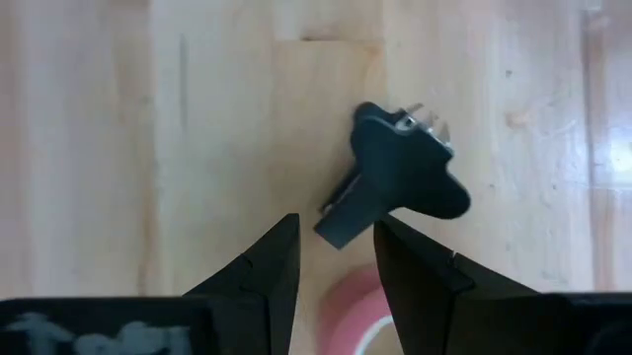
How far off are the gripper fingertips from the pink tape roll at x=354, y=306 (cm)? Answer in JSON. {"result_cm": 3.5}
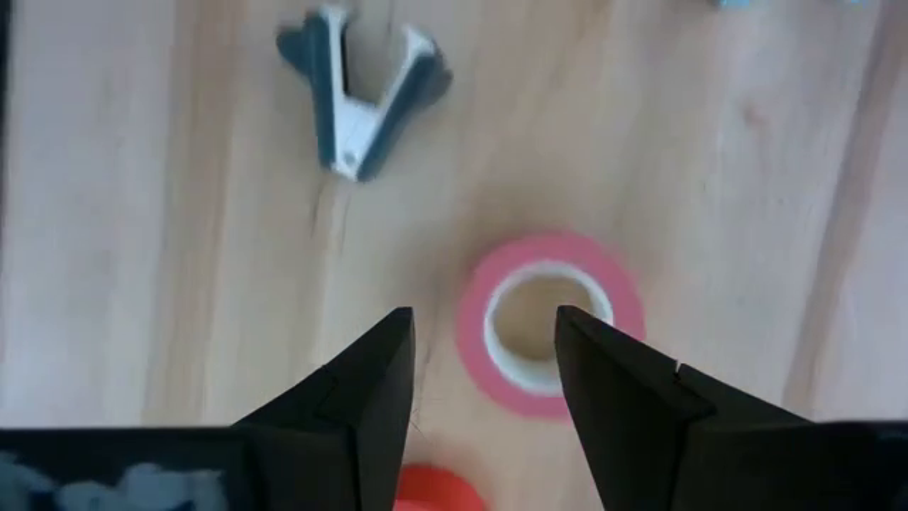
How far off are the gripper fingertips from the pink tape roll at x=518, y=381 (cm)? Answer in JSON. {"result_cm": 5.2}
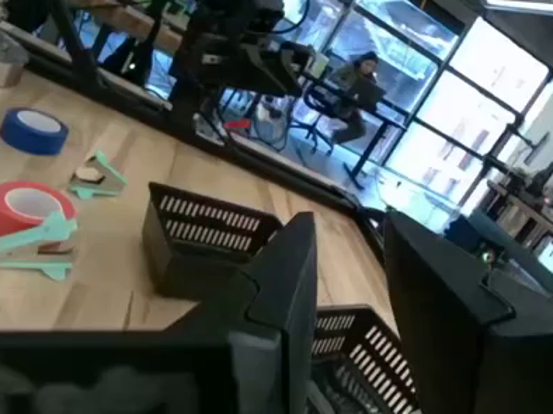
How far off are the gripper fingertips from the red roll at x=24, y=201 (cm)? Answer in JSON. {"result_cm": 35.6}
